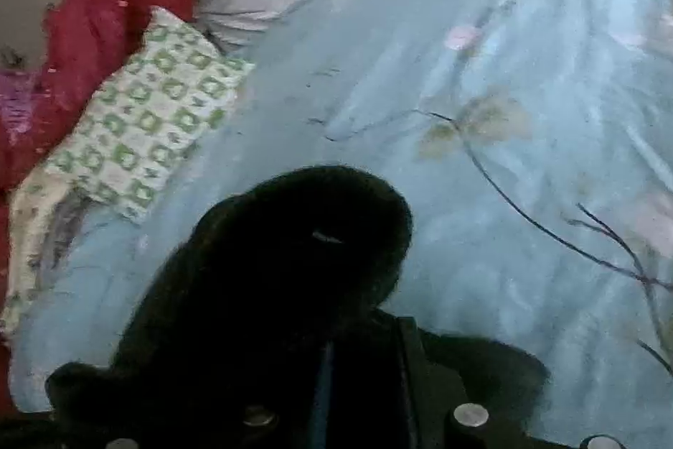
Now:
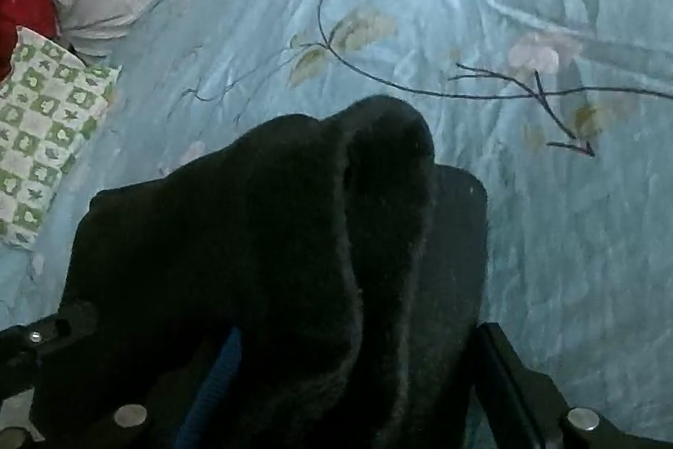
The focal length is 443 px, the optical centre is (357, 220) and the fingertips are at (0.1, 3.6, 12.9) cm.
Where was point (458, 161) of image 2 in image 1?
[553, 322]
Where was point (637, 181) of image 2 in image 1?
out of view
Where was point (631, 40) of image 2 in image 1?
out of view
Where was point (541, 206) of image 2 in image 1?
[609, 406]
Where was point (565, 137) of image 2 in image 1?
[656, 343]
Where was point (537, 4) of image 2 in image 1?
out of view
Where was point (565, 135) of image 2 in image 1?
[657, 341]
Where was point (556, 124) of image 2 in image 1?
[653, 324]
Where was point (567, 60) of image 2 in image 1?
out of view
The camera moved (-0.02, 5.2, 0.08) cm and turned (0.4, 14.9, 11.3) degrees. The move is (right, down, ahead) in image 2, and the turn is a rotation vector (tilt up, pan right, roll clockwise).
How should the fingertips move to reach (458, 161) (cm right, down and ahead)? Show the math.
Same point in image 1: (553, 322)
Lens distortion: large, but it has little effect on this depth
With the camera's turn undone = (553, 322) rotated by (-0.4, -14.9, -11.3) degrees = (442, 291)
Disparity in y = 291 − 161 = 130 px
Pixels from centre = 291 − 220 = 71 px
Depth = (focal length × move down − pixels from centre × move ahead) / disparity = (443 × 5.2 − 71 × 0.08) / 130 = (2303.6 − 5.68) / 130 = 2297.92 / 130 = 17.7 cm
Right of the camera = (x − centre x) × depth / focal length = (458 − 357) × 17.7 / 443 = 4.0 cm
Down from the camera = (y − centre y) × depth / focal length = (161 − 220) × 17.7 / 443 = -2.4 cm
From the fingertips = (right, down, depth) − fingertips = (4.0, -2.4, 17.7) − (0.1, 3.6, 12.9) = (3.9, -6.0, 4.8) cm
Would the fingertips close on that exact spot? no
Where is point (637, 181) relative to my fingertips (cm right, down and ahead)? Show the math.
Same point in image 1: out of view, so can't triangulate
Depth ≈ 10.9 cm
Right of the camera ≈ 8.1 cm
Down from the camera ≈ -1.1 cm
From the fingertips = (right, down, depth) − fingertips = (8.1, -1.1, 10.9) − (0.1, 3.6, 12.9) = (8.0, -4.7, -2.0) cm
Would the fingertips close on that exact spot? no
